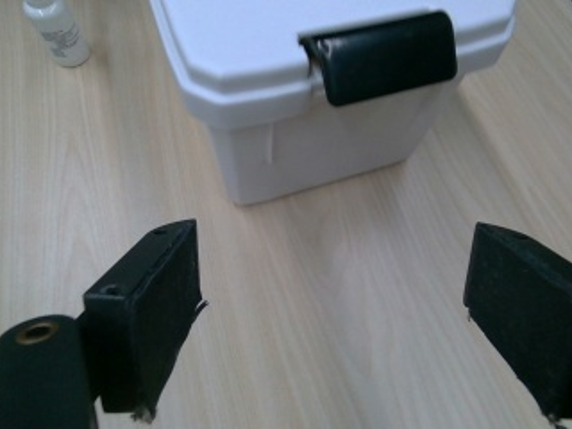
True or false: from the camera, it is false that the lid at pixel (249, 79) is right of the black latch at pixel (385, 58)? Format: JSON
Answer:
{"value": "true"}
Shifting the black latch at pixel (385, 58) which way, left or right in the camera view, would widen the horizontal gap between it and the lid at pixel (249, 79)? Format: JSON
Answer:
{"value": "right"}
